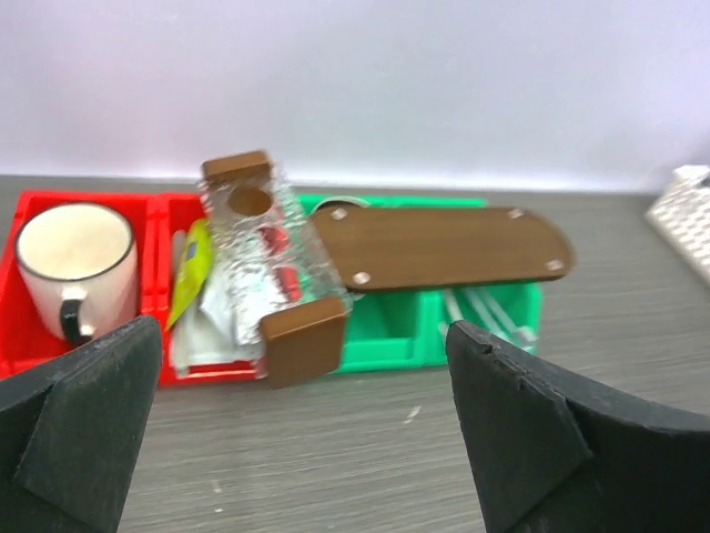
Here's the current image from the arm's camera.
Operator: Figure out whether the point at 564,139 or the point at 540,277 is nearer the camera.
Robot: The point at 540,277 is closest.
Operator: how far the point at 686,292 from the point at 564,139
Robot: ~0.267 metres
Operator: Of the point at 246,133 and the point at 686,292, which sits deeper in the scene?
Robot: The point at 686,292 is more distant.
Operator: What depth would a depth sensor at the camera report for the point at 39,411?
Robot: It's about 0.077 metres away.
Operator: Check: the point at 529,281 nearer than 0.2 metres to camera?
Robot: No
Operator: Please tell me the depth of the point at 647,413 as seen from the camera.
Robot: Close to 0.077 metres.
